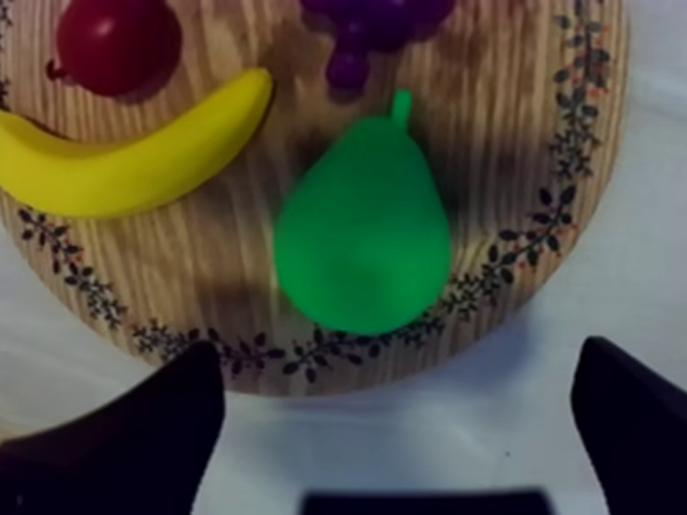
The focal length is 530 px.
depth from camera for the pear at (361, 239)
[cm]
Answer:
Close to 19.6 cm.
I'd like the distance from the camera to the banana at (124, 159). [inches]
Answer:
8.0 in from the camera.
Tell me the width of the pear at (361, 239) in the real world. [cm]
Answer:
6.9 cm, roughly.
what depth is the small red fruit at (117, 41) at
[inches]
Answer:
It's about 7.1 in away.
